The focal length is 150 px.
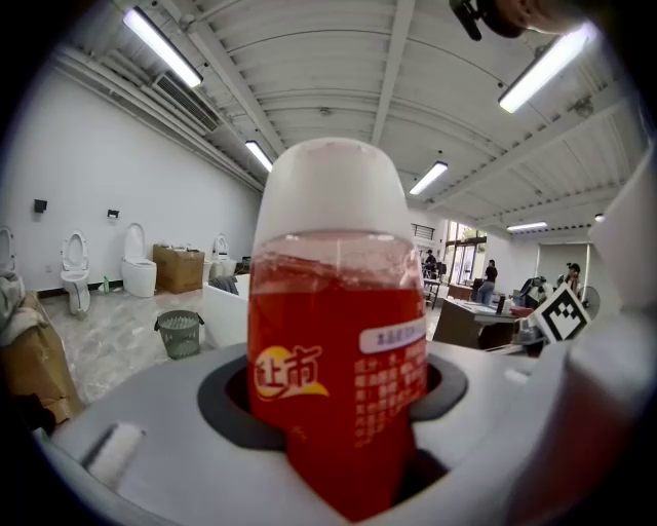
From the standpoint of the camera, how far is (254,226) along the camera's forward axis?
4.77m

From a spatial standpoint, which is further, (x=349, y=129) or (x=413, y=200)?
(x=413, y=200)

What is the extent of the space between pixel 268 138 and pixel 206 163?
159.3cm

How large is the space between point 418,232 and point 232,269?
5.88 metres

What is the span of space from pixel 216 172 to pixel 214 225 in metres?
1.23

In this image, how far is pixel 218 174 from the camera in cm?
280.4

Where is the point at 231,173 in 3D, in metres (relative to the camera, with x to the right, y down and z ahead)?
(-2.426, -2.151, 3.097)

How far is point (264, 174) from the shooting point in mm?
3762

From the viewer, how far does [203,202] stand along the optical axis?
263.6 centimetres

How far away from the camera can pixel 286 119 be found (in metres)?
1.82

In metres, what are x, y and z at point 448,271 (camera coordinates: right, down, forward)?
(4.389, 0.399, 4.996)

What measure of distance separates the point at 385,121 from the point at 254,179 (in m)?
3.46

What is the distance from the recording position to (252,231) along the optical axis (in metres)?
4.69

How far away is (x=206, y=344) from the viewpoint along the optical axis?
106.7 centimetres

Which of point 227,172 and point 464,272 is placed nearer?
point 227,172

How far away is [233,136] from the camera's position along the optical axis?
215.9cm

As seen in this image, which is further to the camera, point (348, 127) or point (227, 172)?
point (227, 172)
